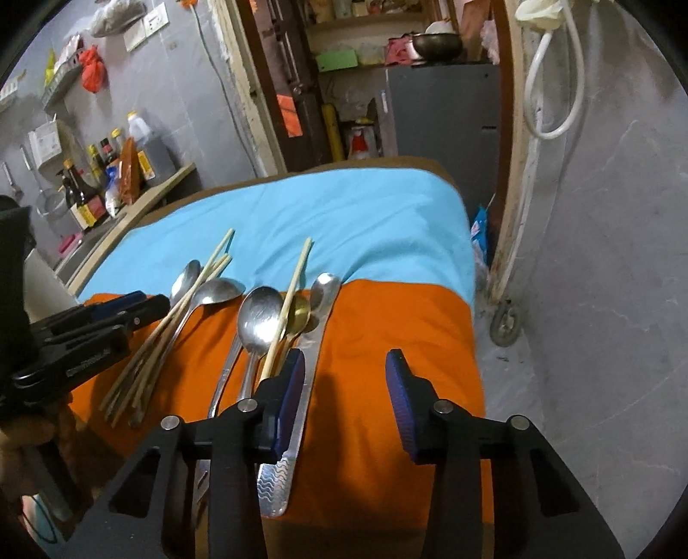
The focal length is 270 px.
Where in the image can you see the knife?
(301, 409)

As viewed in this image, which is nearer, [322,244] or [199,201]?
[322,244]

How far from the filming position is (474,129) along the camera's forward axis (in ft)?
2.62

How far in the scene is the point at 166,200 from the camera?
2.079 feet

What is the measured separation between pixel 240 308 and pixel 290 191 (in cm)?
14.6

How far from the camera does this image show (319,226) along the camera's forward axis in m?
0.23

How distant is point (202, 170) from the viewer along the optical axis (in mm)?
662

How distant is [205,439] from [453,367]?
0.430 feet

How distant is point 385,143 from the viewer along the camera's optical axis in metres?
1.16

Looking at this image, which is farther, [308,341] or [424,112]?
[424,112]

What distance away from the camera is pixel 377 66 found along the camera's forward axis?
1258 millimetres

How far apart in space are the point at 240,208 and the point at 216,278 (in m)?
0.10

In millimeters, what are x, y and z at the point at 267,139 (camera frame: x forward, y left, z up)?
(614, 199, 401)

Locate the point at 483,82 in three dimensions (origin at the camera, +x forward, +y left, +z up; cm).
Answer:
(64.7, -52.8, 76.2)

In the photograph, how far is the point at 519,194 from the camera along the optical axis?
618mm

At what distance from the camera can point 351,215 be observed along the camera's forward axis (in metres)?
0.23

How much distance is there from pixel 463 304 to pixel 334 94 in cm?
183.3

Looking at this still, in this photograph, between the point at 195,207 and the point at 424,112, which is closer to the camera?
the point at 195,207
